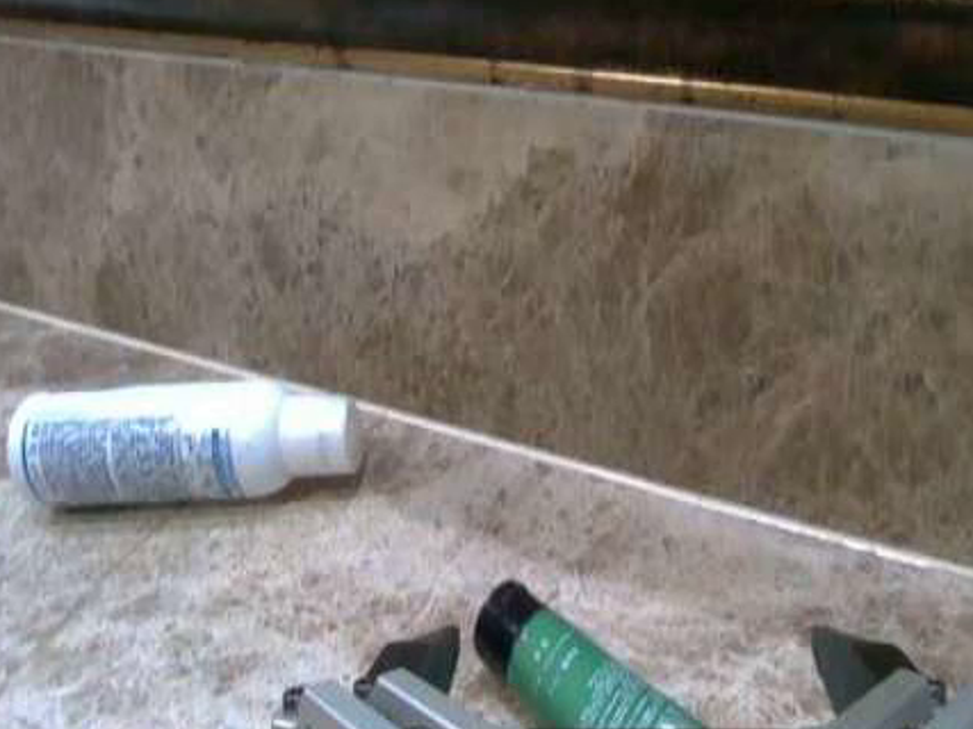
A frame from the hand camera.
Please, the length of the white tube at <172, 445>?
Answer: Roughly 14.1cm.
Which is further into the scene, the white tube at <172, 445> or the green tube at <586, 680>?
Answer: The white tube.
